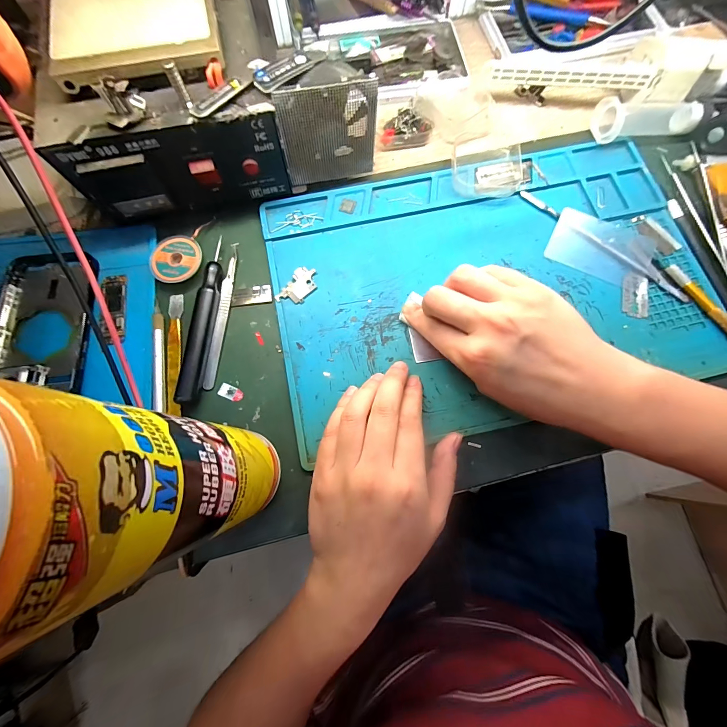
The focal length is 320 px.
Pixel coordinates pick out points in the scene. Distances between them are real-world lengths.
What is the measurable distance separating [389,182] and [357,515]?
0.967 feet

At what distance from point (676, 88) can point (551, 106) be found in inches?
4.17

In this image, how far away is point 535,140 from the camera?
32.8 cm

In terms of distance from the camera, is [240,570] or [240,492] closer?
[240,492]

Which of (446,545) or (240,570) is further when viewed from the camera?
(240,570)

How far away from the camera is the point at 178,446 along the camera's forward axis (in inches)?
4.58

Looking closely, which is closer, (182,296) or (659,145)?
(182,296)

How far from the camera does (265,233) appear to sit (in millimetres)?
294

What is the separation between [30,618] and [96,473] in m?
0.028

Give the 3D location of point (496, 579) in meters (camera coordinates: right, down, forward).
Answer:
(0.161, 0.261, 0.388)

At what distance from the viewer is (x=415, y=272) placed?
288mm

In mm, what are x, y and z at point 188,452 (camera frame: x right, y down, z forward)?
(-66, 34, 121)

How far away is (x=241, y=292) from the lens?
284 millimetres

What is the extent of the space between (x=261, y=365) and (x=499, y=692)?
337mm

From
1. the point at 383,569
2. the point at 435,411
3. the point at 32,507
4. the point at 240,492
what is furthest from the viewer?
the point at 435,411

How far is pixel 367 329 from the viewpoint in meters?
0.274

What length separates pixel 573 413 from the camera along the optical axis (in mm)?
200

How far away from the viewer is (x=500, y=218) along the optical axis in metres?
0.304

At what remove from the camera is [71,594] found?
0.072 meters

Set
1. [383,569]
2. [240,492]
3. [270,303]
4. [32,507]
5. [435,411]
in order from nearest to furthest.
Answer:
[32,507] < [240,492] < [383,569] < [435,411] < [270,303]

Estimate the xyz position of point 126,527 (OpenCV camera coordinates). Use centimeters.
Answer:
(-6.2, 4.3, 8.4)

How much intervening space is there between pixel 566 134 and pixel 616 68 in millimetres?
74

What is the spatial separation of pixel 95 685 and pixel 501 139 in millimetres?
1367
